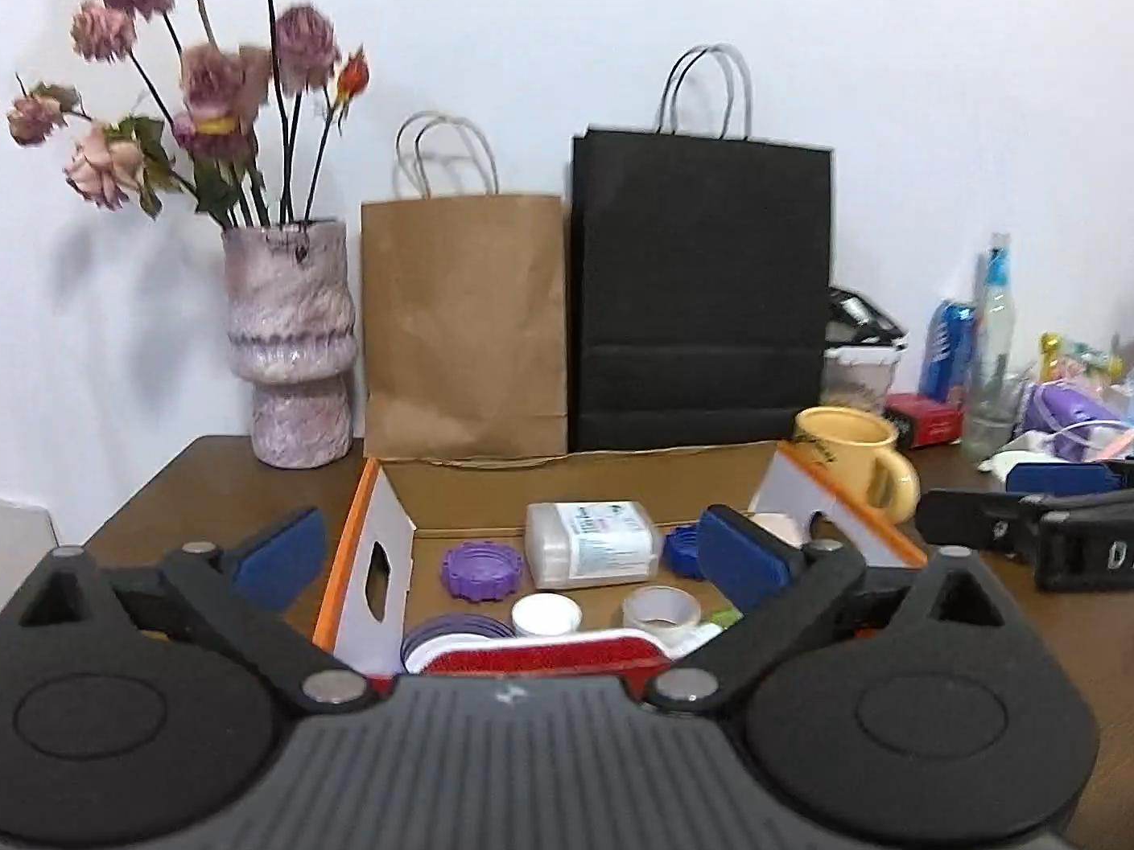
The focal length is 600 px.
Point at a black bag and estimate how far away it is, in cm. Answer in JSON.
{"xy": [702, 293], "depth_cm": 53.7}
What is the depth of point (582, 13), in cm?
56.7
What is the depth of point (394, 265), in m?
0.591
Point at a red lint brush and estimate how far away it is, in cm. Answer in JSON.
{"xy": [539, 654], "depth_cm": 25.6}
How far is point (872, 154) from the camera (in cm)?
60.9
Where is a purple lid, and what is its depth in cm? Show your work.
Pixel: (481, 569)
Opposite edges: (439, 571), (525, 571)
Apparent size = 525 − 439 = 86 px
True size ≈ 5.7 cm
Depth = focal length × true size ÷ apparent size = 600 × 5.7 ÷ 86 = 39.8 cm
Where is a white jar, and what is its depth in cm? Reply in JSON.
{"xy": [591, 544], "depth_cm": 37.5}
